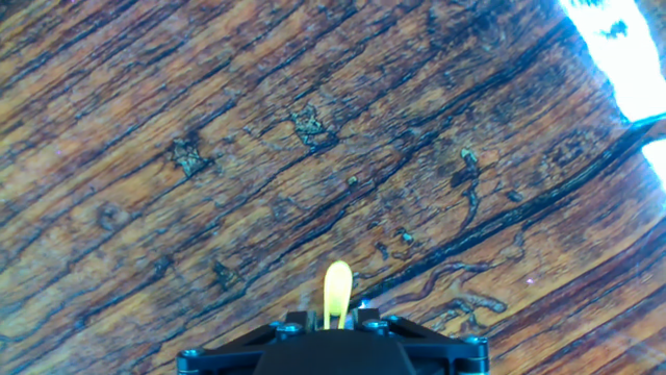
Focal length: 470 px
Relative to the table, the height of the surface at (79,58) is 0 cm.
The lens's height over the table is 29 cm.
